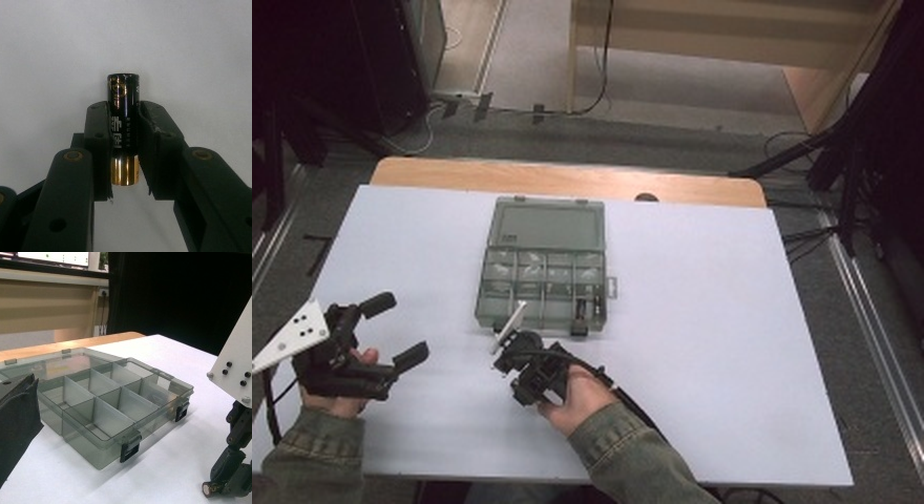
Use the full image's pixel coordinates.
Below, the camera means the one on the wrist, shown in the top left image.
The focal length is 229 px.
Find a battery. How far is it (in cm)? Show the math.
Pixel: (124, 126)
Endpoints: (123, 74), (123, 185)
Size in the image = 185 − 74 = 111 px
Actual size ≈ 4.3 cm
Depth = focal length × actual size / size in the image = 229 × 4.3 / 111 = 8.9 cm
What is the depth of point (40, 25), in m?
0.108
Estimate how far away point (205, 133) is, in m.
0.108
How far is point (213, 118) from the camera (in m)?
0.107
